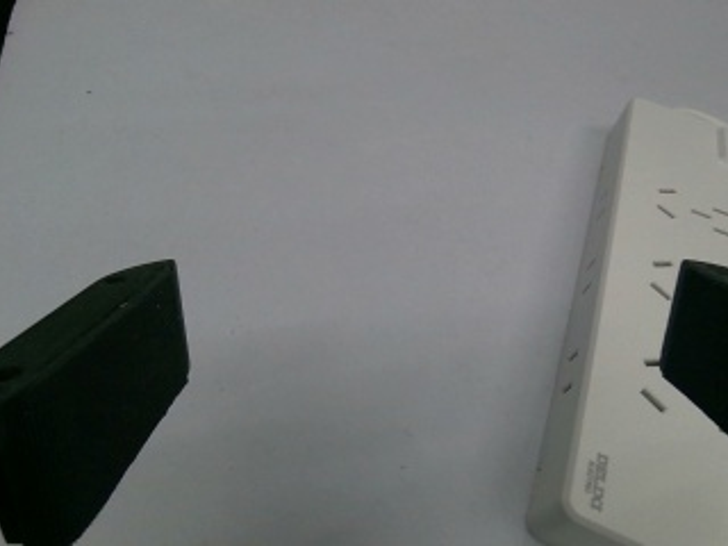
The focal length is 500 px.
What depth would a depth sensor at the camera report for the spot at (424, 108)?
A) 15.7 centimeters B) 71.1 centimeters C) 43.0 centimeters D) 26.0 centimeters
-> D)
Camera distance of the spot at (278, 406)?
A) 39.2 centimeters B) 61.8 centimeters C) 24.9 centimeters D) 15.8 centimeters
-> D)
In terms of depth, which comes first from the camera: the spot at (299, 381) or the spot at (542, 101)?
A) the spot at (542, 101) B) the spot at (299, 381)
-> B)
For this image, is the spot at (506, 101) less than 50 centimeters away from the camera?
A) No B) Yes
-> B)
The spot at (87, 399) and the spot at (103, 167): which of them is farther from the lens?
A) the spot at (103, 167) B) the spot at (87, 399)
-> A)
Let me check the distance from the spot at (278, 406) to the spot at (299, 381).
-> 1.0 centimeters.
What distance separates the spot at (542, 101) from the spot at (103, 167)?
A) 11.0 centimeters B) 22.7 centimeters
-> B)
